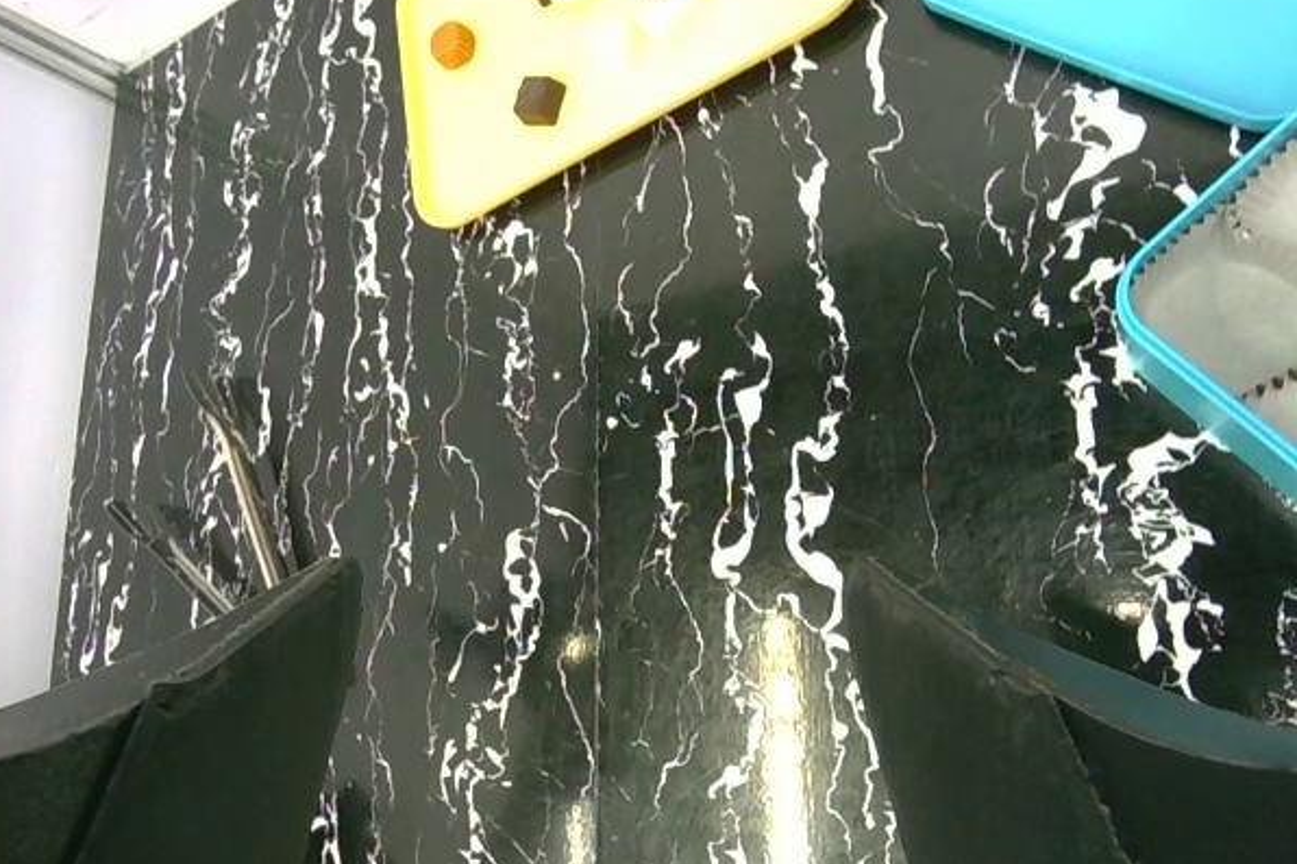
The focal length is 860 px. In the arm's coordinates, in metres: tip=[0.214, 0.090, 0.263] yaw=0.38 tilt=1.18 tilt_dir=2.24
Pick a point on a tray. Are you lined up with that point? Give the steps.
Tray: at (1182, 18)
Where the gripper would land if lowered vertically: (943, 618)
Error right in the picture ≈ 0.114 m
Error up in the picture ≈ 0.233 m
Picture right, in the arm's axes = (cos(yaw), sin(yaw)) = (cos(0.38), sin(0.38)) = (0.929, 0.371)
Picture up, in the arm's axes = (-sin(yaw), cos(yaw)) = (-0.371, 0.929)
Move = error right × picture right + error up × picture up = 0.114 × (0.929, 0.371) + 0.233 × (-0.371, 0.929) = (0.019, 0.259) m
New position = tip + move = (0.214, 0.090) + (0.019, 0.259) = (0.233, 0.349) m
Length of the move = √(0.019² + 0.259²) = 0.260 m
Lined up (within 0.02 m)? 0.260 ≥ 0.02, so no
